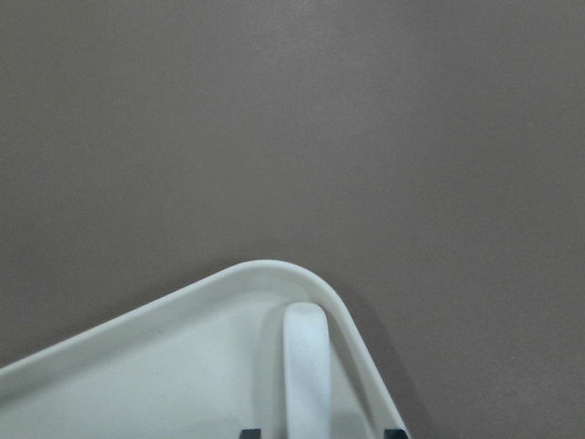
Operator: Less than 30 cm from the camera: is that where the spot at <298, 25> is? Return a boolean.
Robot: True
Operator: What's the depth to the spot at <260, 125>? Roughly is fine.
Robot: 19 cm.
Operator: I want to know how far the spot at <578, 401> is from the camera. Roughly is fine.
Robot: 17 cm.
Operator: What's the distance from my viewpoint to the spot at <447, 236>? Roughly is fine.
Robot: 19 cm.
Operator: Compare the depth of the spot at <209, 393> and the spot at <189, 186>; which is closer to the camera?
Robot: The spot at <209, 393>.
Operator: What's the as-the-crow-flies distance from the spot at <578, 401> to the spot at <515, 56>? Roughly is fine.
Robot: 16 cm.
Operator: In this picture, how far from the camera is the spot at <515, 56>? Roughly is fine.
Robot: 22 cm.
